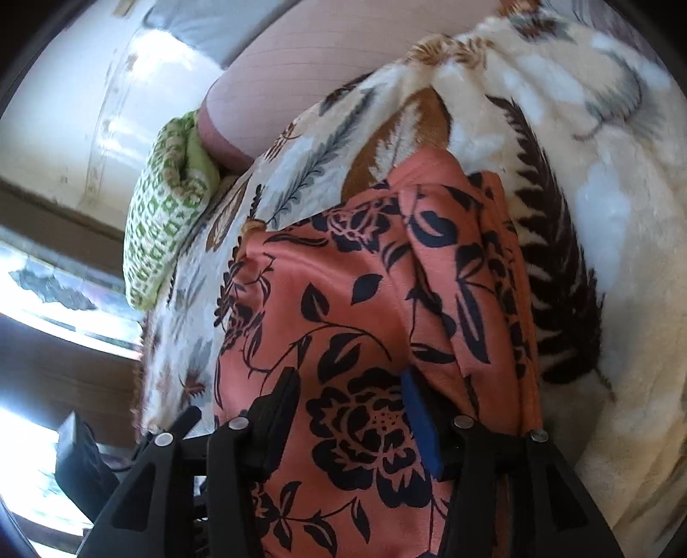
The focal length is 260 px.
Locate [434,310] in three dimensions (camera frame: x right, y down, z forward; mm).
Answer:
(33, 3, 97)

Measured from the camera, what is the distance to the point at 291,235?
0.18 m

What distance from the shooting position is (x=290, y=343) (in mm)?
142

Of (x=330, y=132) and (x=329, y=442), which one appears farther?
(x=330, y=132)

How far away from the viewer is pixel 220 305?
0.35 meters

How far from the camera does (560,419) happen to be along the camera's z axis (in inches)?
3.41

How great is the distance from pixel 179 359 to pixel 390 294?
0.45 metres

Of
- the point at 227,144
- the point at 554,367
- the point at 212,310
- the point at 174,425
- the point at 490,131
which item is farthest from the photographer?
the point at 227,144

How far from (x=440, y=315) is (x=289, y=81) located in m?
0.51

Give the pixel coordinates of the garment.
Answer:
(357, 309)

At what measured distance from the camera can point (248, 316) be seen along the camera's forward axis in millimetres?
202

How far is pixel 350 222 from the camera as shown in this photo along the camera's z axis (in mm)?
144

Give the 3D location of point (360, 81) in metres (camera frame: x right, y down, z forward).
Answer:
(0.020, -0.366, 0.323)

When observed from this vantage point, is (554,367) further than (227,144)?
No

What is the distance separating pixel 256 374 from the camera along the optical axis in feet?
0.48

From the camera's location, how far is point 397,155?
214 mm

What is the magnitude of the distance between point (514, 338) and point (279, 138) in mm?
504

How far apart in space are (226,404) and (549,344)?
0.21 metres
